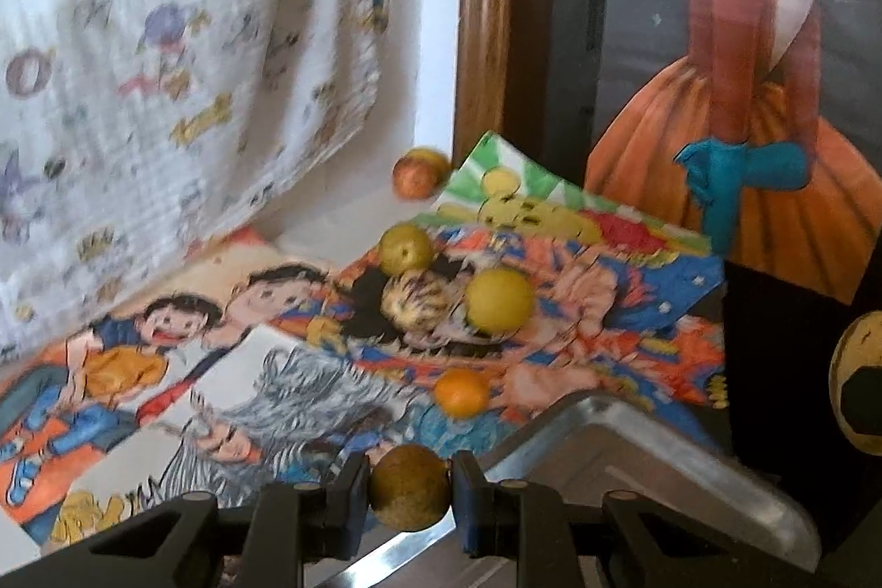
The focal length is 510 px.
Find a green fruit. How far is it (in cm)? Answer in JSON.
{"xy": [406, 249], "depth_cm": 46.3}
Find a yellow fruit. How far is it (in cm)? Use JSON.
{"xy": [497, 295], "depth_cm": 39.7}
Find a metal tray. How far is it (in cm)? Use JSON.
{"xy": [591, 445], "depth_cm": 31.1}
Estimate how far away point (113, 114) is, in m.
0.311
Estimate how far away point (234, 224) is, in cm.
48.1
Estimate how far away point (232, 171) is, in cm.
44.7
